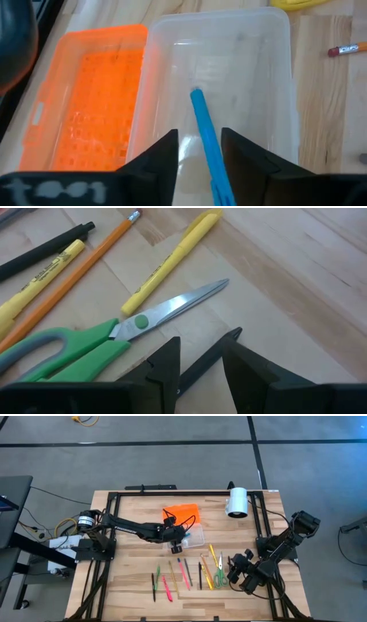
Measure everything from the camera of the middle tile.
### would 0.28 inches of forward travel leave the gripper short of the thin black pen at x=206, y=361
A: No B: Yes
B

### Required end-effector translation to the orange pencil at x=74, y=271?
A: left by 4.1 inches, down by 1.3 inches and forward by 2.6 inches B: left by 4.1 inches, up by 1.3 inches and forward by 2.6 inches C: right by 4.1 inches, up by 1.3 inches and forward by 2.6 inches D: right by 4.1 inches, down by 1.3 inches and forward by 2.6 inches
B

### how far is the hand from the scissors at x=74, y=351 at the finger tips
A: 2.2 inches B: 3.5 inches
B

